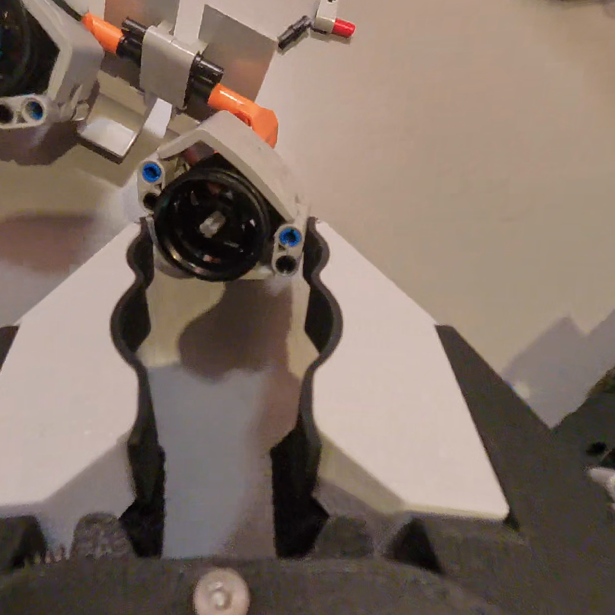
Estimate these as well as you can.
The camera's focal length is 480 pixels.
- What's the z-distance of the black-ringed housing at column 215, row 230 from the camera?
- ~124 millimetres
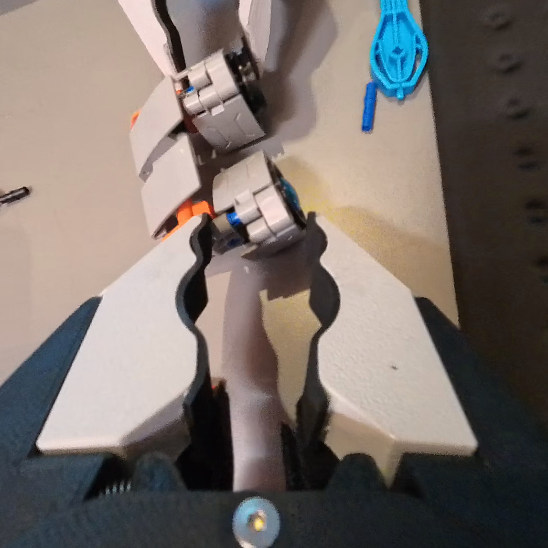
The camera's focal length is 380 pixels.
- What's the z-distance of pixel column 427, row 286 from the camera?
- ~161 millimetres
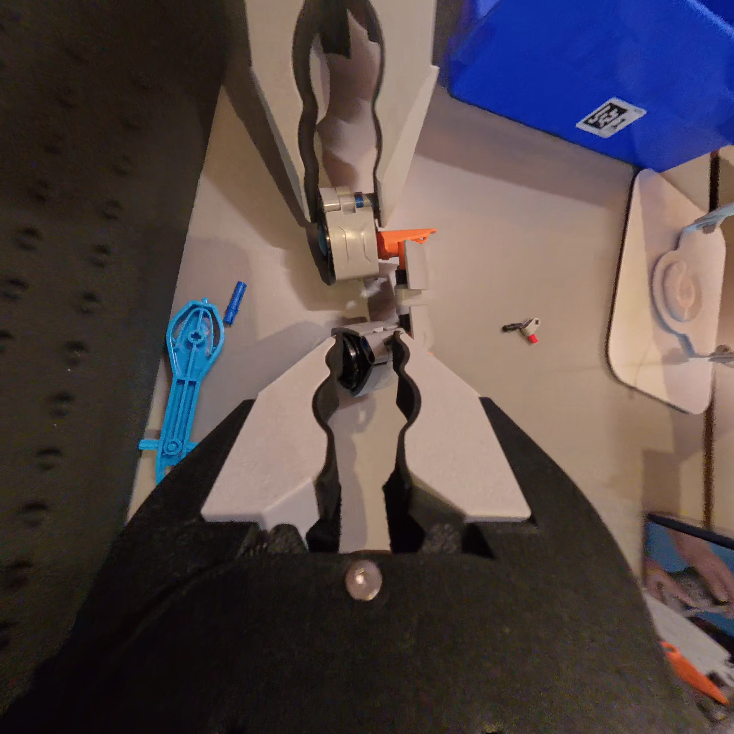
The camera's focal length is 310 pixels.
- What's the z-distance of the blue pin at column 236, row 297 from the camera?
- ~168 millimetres
